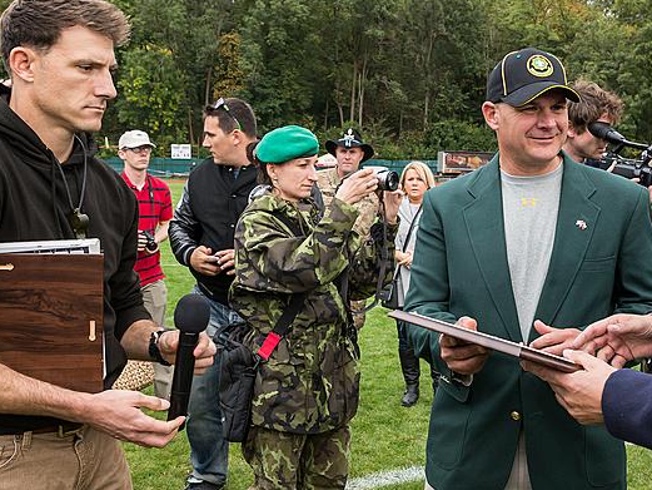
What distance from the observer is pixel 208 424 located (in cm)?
548

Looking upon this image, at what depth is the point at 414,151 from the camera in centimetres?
5826

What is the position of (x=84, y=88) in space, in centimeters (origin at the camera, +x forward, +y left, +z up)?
(262, 81, 53)

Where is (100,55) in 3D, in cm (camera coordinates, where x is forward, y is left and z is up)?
(265, 77, 65)

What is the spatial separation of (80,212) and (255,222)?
1.37 m

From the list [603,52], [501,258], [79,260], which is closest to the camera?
[79,260]

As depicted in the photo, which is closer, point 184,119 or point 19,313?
point 19,313

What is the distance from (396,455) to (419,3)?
196 ft

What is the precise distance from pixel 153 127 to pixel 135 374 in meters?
52.7

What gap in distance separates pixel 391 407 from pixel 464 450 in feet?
15.6

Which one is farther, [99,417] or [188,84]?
[188,84]

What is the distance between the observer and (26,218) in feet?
8.29

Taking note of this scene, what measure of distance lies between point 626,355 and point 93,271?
1775 millimetres

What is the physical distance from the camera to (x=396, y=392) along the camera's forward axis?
805 centimetres

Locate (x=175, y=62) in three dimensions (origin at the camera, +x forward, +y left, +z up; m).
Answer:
(59.73, 11.66, 14.38)

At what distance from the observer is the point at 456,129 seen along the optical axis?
58.9 meters

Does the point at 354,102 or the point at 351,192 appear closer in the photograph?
the point at 351,192

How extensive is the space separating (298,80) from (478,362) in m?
62.2

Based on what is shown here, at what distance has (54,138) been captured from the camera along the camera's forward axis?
2691 mm

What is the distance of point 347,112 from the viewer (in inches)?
2543

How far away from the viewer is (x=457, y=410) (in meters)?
2.91

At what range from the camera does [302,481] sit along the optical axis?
4120 mm

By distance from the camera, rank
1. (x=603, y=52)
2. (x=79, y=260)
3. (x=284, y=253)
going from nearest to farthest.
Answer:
(x=79, y=260) → (x=284, y=253) → (x=603, y=52)
